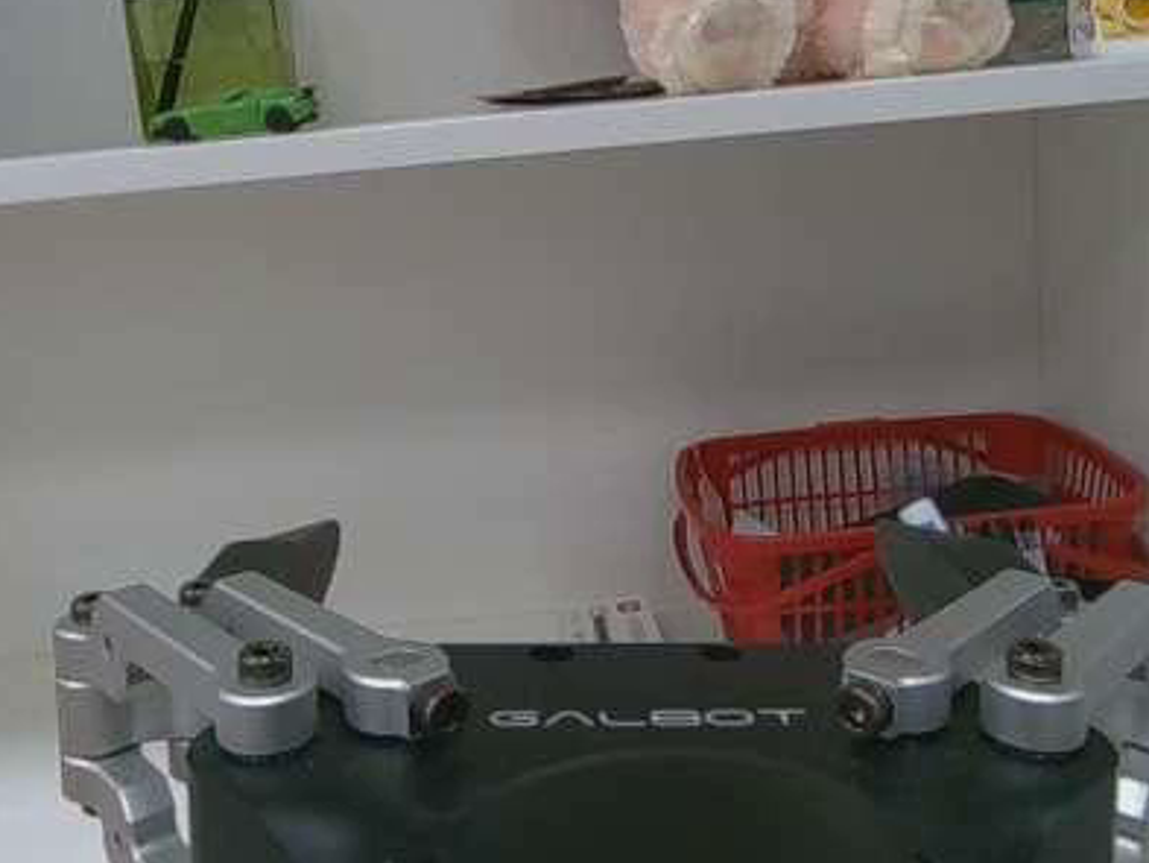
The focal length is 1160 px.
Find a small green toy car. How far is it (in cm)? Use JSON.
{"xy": [258, 109], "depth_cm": 55.5}
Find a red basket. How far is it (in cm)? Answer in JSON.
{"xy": [796, 577], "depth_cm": 60.1}
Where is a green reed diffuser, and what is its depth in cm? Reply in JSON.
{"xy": [211, 45], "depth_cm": 68.4}
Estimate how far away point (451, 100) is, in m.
0.73
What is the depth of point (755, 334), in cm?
75.3
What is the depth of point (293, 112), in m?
0.56
